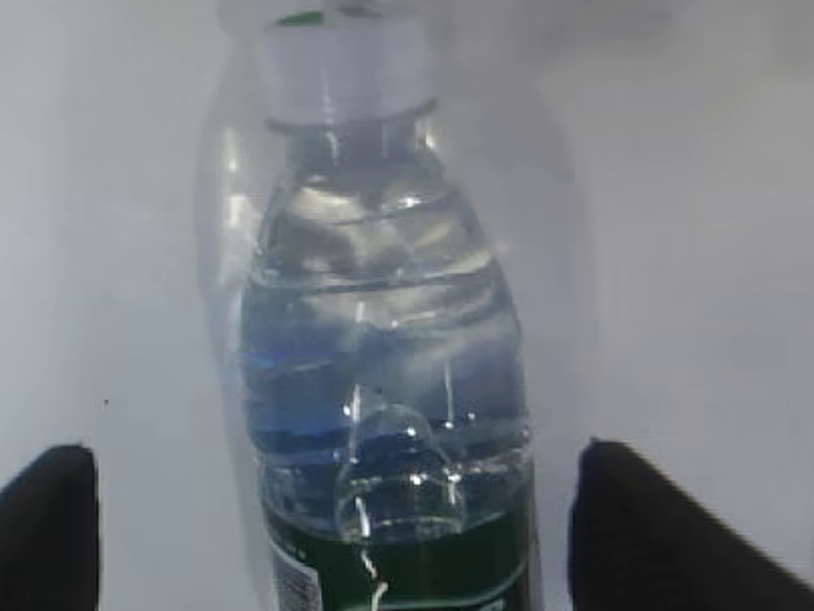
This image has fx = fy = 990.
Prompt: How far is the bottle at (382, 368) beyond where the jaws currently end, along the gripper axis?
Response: The bottle at (382, 368): 6.8 centimeters.

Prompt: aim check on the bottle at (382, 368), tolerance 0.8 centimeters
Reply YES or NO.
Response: NO

